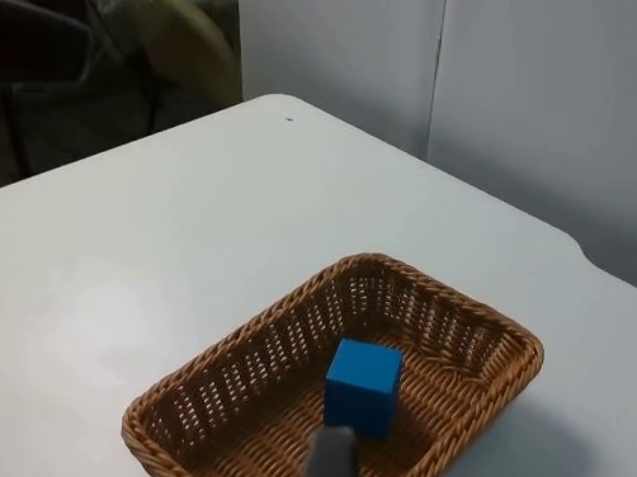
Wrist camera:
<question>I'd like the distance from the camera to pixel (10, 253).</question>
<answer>approximately 796 mm</answer>
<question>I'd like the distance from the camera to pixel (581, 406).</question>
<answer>approximately 656 mm</answer>
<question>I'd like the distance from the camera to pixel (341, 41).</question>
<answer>approximately 1106 mm</answer>
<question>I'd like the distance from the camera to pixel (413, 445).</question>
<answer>approximately 597 mm</answer>
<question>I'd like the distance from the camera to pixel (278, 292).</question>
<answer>approximately 764 mm</answer>
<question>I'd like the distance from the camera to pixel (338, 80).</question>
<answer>approximately 1143 mm</answer>
